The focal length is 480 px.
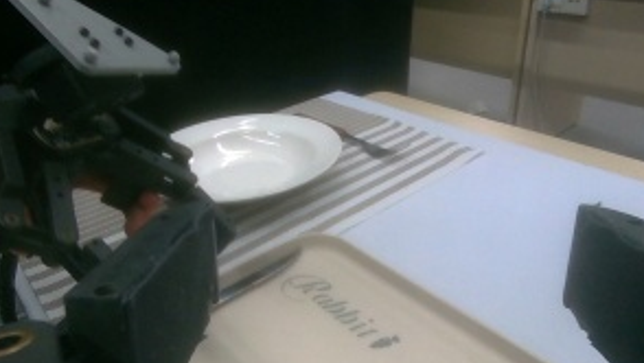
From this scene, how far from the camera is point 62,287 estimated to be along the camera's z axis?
0.378 m

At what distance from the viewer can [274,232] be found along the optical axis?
42.0 cm

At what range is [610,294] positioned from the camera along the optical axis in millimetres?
86

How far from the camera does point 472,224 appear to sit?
0.414m

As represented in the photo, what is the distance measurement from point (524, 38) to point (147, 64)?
1.153 meters

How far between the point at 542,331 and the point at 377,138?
0.338 m

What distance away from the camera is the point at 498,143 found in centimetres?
56.0

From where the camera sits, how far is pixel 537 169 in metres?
0.496

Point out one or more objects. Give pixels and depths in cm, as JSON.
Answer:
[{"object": "blade", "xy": [257, 278], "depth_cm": 36.4}]

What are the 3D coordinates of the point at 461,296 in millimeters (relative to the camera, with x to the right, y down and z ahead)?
(100, 82, 334)

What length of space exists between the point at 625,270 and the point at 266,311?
0.277 meters

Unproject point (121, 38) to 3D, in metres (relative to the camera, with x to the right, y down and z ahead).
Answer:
(-0.099, -0.071, 0.244)

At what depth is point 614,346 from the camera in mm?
85

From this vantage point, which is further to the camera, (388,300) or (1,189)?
(388,300)

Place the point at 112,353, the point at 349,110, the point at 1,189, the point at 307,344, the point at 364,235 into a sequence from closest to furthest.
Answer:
the point at 112,353, the point at 1,189, the point at 307,344, the point at 364,235, the point at 349,110

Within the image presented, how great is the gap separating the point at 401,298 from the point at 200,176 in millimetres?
275

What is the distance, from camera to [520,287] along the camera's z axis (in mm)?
337
